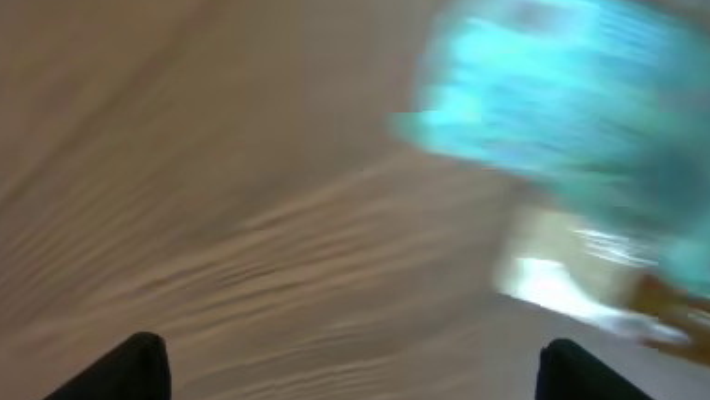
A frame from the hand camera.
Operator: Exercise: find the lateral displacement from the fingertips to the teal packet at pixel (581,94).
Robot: 0.088 m right.
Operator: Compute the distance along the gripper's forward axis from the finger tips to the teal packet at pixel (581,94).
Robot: Approximately 0.154 m.
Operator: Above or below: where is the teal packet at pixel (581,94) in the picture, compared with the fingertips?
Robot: Above.
